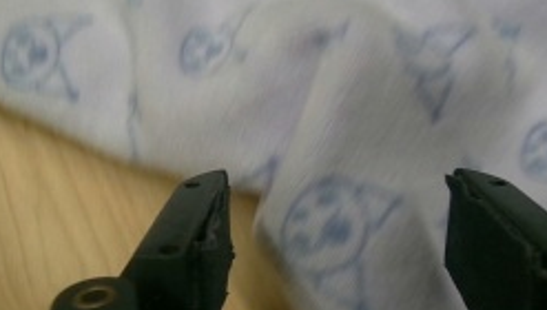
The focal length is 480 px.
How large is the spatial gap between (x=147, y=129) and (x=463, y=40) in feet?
0.317

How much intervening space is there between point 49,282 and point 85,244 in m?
0.014

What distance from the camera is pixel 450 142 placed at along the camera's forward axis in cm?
13.3

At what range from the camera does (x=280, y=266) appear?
114 mm

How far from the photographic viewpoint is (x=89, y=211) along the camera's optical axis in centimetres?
14.5

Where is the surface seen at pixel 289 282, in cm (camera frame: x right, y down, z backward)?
(0.4, 3.0, -11.1)

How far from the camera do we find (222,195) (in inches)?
3.72

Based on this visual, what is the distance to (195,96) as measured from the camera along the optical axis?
5.47 inches

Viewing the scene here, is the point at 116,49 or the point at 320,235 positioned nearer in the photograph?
the point at 320,235

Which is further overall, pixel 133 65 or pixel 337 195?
pixel 133 65

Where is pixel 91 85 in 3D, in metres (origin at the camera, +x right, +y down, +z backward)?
(-0.056, -0.021, -0.153)

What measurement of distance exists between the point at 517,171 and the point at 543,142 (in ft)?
0.042

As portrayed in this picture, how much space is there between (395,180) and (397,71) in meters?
0.029

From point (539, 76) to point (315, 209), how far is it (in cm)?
9.1

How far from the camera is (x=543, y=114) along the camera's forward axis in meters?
0.142

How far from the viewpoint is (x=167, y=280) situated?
70 mm

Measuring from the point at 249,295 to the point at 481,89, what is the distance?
8.9 cm

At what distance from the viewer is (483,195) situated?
8.6 cm

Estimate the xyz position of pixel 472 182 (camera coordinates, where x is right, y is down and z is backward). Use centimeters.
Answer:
(3.9, 0.5, -9.1)

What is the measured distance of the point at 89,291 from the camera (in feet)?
0.219

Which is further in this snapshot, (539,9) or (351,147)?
(539,9)
